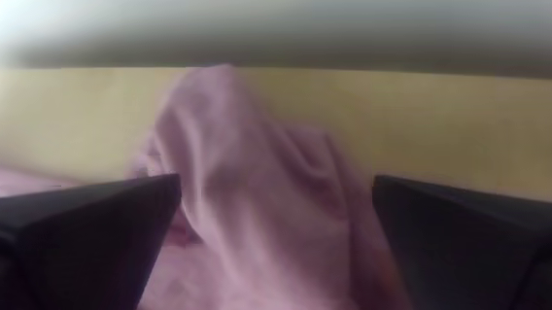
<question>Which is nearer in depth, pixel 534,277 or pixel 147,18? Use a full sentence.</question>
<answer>From the camera's viewpoint, the closer of pixel 534,277 and pixel 147,18 is pixel 534,277.</answer>
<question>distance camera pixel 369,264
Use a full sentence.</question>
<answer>Pixel 369,264 sits 12.1 centimeters from the camera.</answer>
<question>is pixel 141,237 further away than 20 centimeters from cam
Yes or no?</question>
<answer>no</answer>
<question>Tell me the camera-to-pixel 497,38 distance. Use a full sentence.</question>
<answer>Looking through the camera, pixel 497,38 is about 23.5 centimeters away.</answer>
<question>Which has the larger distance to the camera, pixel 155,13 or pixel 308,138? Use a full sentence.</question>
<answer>Seen from the camera, of pixel 155,13 and pixel 308,138 the further one is pixel 155,13.</answer>
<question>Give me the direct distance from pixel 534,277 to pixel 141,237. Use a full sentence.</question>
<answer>Measured in 3D, the distance from pixel 534,277 to pixel 141,237 is 9.0 centimeters.</answer>
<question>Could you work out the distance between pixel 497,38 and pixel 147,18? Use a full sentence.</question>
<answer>Going straight from pixel 497,38 to pixel 147,18 covers 35.9 centimeters.</answer>
